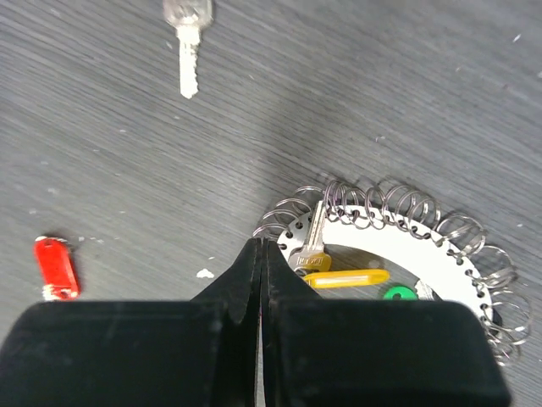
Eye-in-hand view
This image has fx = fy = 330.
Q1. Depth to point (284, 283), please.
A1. 93mm

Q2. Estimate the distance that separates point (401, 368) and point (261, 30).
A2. 164mm

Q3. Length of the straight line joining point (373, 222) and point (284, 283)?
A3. 106mm

